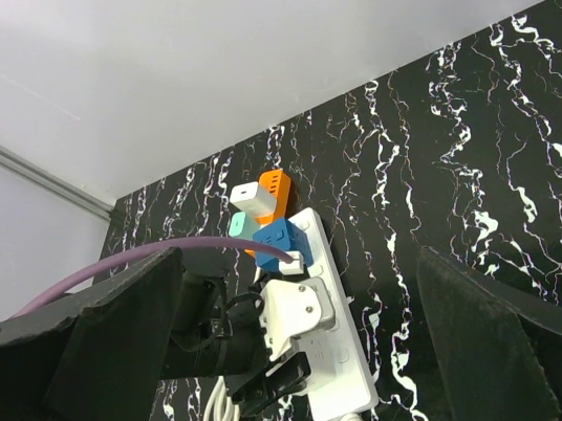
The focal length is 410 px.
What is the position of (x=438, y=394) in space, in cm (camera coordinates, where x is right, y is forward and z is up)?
(17.5, 44.7, -20.4)

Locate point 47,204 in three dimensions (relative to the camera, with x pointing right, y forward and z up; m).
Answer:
(-0.553, 0.998, 0.014)

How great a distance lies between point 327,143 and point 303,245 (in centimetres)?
23.2

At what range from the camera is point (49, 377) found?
0.250 ft

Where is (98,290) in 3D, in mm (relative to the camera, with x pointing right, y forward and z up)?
(-46, 107, -20)

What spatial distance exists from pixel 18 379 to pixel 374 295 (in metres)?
0.52

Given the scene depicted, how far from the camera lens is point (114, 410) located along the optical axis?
100mm

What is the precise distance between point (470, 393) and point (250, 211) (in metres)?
0.60

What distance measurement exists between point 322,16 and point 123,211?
2.254 feet

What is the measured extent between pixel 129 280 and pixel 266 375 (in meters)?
0.31

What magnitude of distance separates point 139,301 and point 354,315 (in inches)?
18.59

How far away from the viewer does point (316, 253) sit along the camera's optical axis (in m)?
0.60

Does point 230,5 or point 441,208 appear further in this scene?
point 230,5

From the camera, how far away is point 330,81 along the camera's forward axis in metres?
0.76

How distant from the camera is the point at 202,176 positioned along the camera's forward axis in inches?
36.23

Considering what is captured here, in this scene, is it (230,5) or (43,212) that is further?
(43,212)

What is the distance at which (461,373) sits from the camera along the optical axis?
10.6 cm

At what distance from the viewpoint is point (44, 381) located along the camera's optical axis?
75 millimetres

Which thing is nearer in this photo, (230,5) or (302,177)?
(230,5)

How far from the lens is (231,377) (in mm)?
401

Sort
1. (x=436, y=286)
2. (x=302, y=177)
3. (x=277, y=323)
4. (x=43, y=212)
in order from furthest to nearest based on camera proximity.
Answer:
(x=43, y=212) > (x=302, y=177) > (x=277, y=323) > (x=436, y=286)

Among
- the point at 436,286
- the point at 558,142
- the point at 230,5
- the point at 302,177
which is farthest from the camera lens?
the point at 302,177

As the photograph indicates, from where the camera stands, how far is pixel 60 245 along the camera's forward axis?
3.277ft
